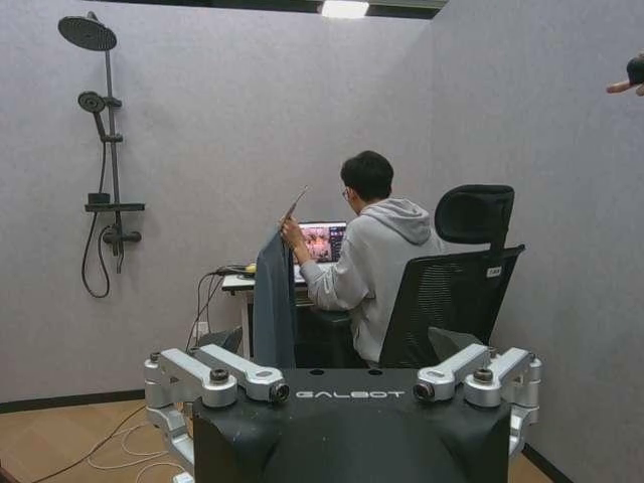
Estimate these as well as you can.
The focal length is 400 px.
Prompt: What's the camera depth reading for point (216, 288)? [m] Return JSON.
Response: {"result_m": 2.27}

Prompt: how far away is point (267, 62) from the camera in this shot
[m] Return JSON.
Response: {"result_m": 2.21}

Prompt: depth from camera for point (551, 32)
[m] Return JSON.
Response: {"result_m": 1.44}

